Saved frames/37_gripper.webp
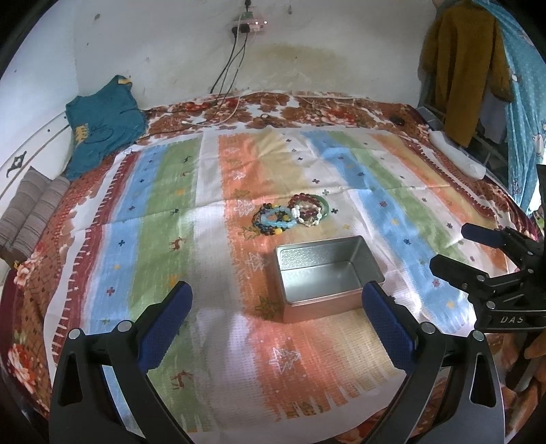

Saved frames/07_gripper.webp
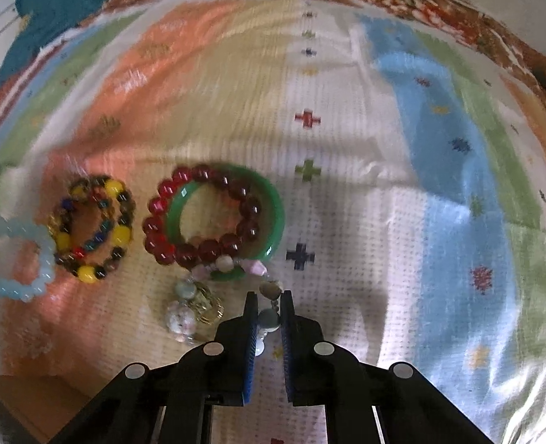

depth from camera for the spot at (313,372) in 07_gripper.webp Close to 6.8 cm.
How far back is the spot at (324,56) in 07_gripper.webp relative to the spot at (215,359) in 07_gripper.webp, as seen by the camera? I'd say 15.8 cm.
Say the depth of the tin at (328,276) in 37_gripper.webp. It's roughly 32.7 cm from the lens.
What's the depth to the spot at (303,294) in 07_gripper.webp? Maybe 13.4 cm.
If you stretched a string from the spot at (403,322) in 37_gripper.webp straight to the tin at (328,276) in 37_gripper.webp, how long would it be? Best guess: 26.4 cm.
